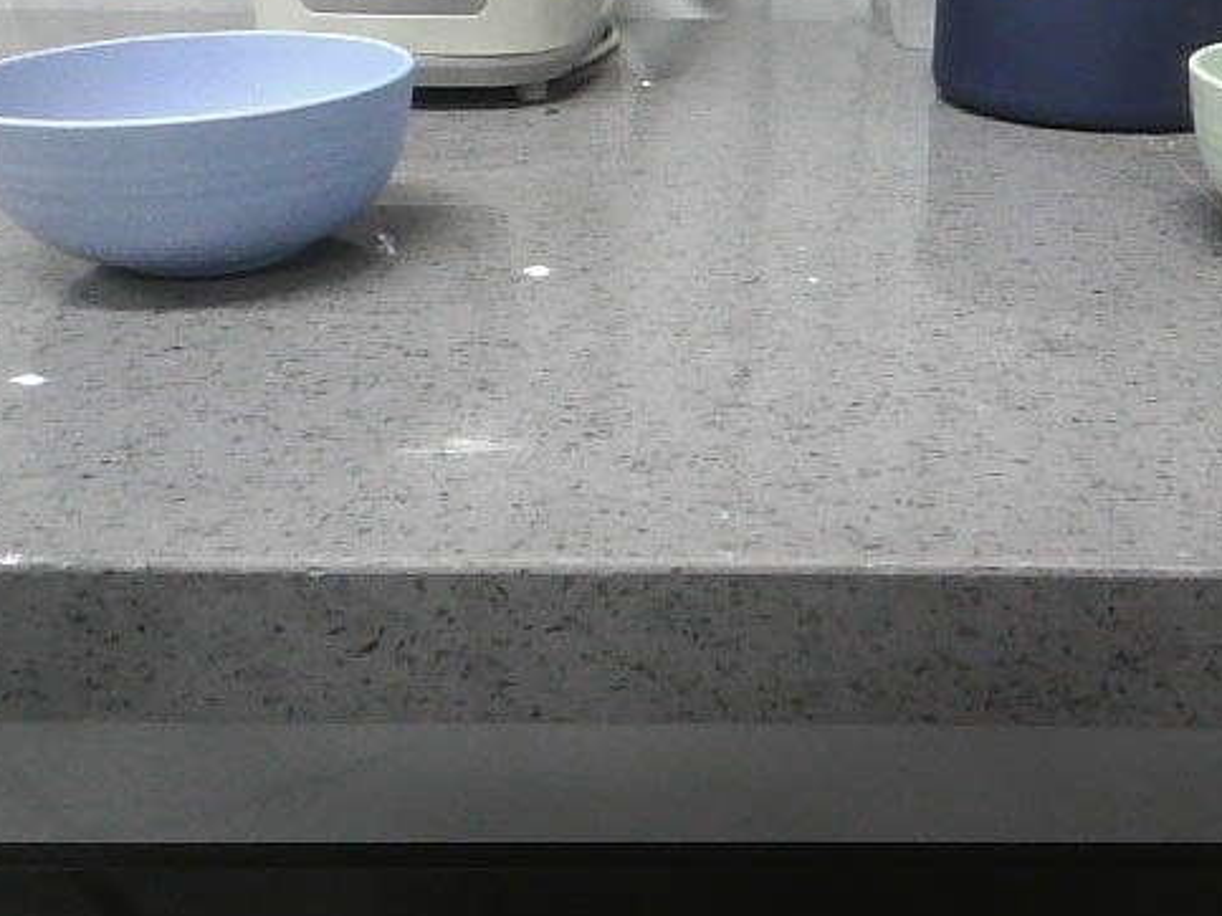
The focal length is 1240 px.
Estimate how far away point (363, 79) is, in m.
0.439
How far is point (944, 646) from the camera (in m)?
0.250
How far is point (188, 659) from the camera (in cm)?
25.2
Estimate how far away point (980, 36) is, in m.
0.558
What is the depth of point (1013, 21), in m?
0.543
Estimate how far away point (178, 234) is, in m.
0.349
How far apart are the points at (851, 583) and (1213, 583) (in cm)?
7.1
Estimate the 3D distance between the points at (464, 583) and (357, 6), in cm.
39.7
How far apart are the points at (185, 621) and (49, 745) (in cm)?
7.0
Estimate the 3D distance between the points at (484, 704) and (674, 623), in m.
0.045
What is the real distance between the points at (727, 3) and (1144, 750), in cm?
69.1
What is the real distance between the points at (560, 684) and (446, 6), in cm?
39.4
